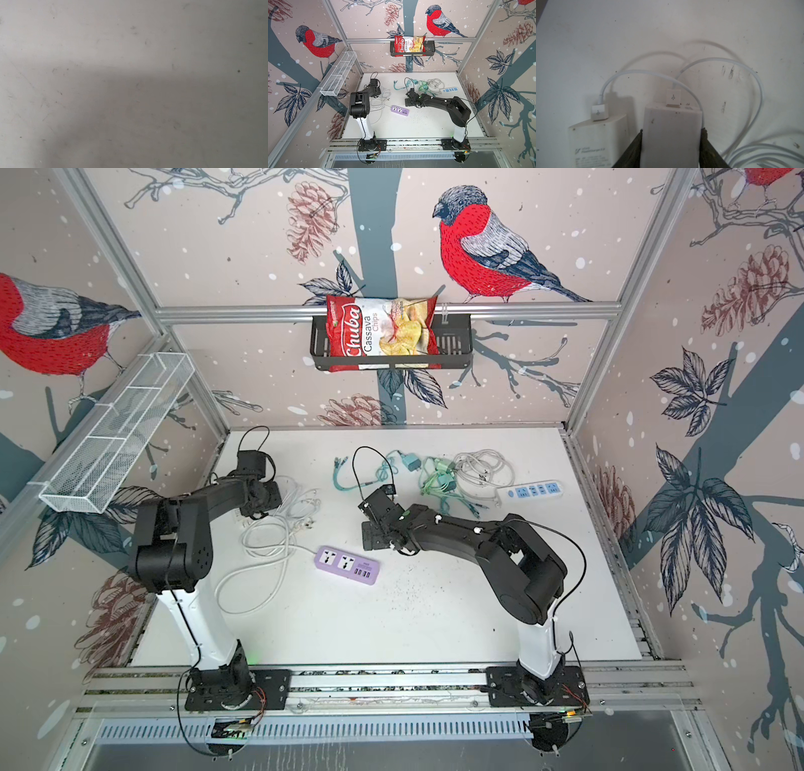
Tell me the distance from the camera to the point at (92, 80). Report lengths in cm.
=> 13.7 centimeters.
At what distance from the camera does the point at (156, 75) appear (cm)?
=> 14.4 centimeters.
What's the range from the camera to the point at (46, 141) (cm)?
=> 12.7 centimeters.
Depth to the point at (200, 31), please. Report lengths in cm.
=> 15.2 centimeters.
What is the direct line distance between the point at (46, 141) and the point at (215, 138) (cm)?
=> 10.3 centimeters.
I want to know how far the point at (82, 10) is from the camera. Report lengths in cm.
=> 14.4 centimeters.
